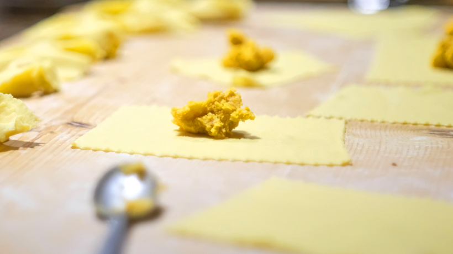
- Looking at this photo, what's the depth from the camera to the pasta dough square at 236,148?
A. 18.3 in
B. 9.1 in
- B
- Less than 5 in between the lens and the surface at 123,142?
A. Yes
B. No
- B
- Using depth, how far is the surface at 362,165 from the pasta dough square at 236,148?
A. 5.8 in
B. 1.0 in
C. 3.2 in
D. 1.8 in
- D
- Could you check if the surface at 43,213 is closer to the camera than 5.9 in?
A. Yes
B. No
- B
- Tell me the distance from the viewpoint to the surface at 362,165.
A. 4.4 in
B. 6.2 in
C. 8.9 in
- C
